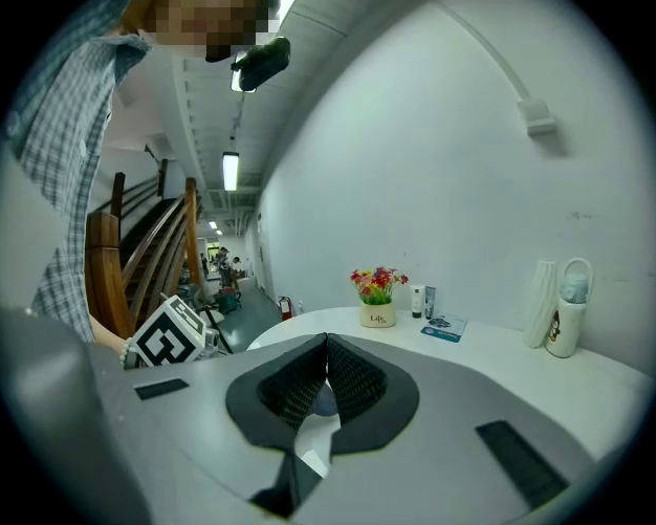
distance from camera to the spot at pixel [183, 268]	1.93 metres
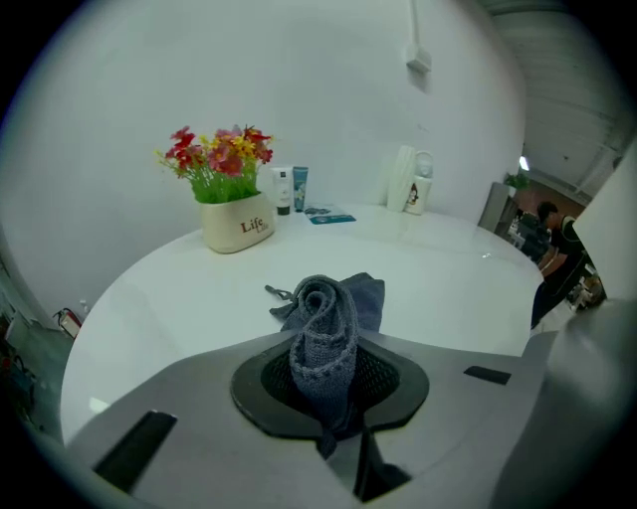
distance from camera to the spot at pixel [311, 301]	0.11 metres
